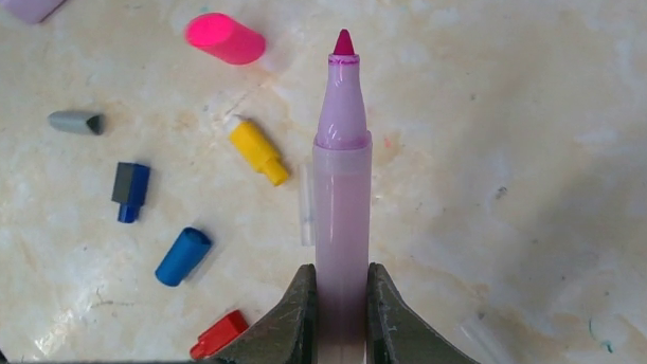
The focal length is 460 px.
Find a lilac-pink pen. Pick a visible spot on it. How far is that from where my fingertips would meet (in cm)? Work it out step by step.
Where the fingertips would meet: at (347, 272), depth ≈ 14.9 cm
Lilac-pink pen: at (341, 148), depth ≈ 10.5 cm
Ahead = object depth - fingertip depth = 10.5 - 14.9 = -4.4 cm
Right of the fingertips ≈ 0.0 cm
Down from the fingertips ≈ -3.4 cm
Straight-line distance = √(ahead² + right² + down²) = √((-4.4)² + 0.0² + (-3.4)²) = 5.6 cm
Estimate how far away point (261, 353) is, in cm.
7.7
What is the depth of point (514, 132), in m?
0.20
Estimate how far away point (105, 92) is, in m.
0.26
